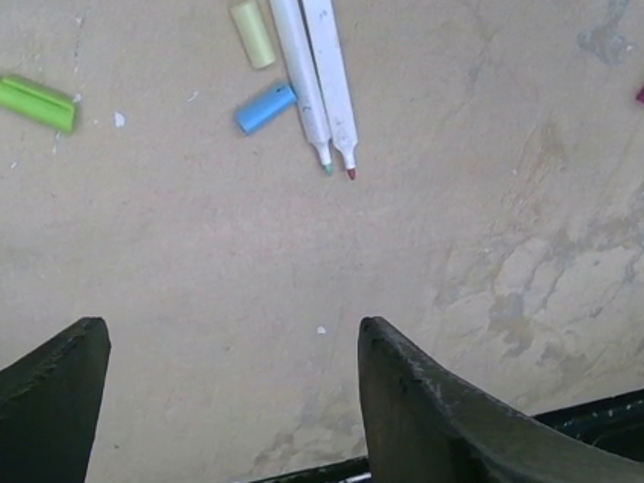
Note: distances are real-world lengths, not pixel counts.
point-to-point distance the spot at <340, 426>–the spot at <41, 23>:
28.4cm.
the spot at <390, 235> camera range:
37.4cm.
3D dist the spot at <544, 386> to the spot at <121, 265>:
29.5cm.
deeper of the spot at <556, 43> and the spot at <41, 23>:
The spot at <556, 43>.
camera range to the spot at <121, 265>:
32.8cm.
3D distance between the spot at <403, 271> and the spot at <390, 235>:
2.6cm.
